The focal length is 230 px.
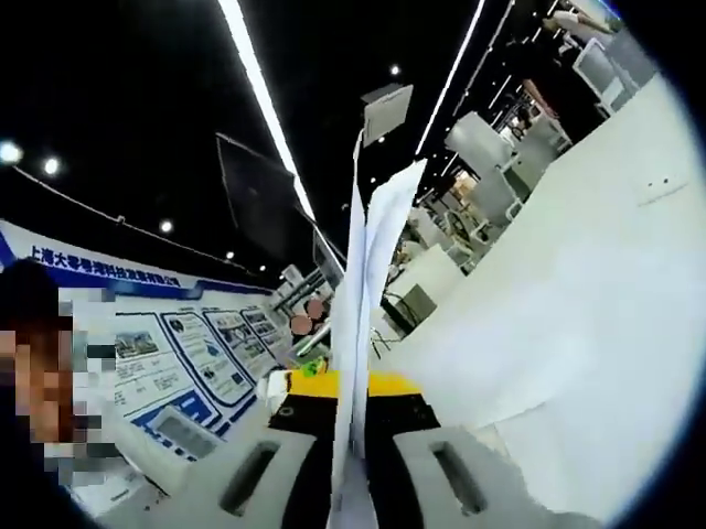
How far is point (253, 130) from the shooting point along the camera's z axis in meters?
2.096

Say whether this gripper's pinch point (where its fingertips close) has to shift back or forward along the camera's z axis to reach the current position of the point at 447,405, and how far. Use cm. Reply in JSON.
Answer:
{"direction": "forward", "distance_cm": 7.4}

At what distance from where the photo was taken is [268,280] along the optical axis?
543.0 cm

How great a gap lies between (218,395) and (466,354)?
85.44 inches

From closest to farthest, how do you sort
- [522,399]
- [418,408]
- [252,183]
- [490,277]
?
[418,408] → [522,399] → [490,277] → [252,183]

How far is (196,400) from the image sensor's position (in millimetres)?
1305

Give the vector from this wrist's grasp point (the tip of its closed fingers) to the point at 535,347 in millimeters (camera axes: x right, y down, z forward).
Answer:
(163, 22, 35)

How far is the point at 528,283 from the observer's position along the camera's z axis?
0.262 metres

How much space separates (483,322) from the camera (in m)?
0.294

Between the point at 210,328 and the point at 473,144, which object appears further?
the point at 473,144

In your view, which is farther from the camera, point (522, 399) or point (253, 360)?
point (253, 360)

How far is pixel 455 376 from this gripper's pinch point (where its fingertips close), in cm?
17.4

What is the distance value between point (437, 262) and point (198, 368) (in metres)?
2.365

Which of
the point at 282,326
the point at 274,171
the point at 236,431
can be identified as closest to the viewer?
the point at 274,171

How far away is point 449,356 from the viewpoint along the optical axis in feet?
0.956

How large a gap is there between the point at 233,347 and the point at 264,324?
1.450 m

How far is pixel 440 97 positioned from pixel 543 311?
4.875 m

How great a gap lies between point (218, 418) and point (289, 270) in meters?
3.840

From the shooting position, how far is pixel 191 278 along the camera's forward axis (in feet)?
8.640

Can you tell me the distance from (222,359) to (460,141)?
287.65 inches

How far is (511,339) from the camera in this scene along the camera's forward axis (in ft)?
0.678

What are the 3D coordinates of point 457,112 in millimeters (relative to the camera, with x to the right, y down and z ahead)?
(2811, -4200, 4808)

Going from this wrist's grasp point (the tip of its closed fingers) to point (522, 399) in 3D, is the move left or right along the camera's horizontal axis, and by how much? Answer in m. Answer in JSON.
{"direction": "right", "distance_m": 0.125}

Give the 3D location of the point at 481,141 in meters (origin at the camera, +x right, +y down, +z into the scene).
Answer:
(3.534, -3.487, 5.015)

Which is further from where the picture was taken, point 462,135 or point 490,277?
point 462,135

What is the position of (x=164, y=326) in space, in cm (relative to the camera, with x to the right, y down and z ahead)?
(-170.9, 53.7, 154.0)

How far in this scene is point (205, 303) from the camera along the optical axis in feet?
8.396
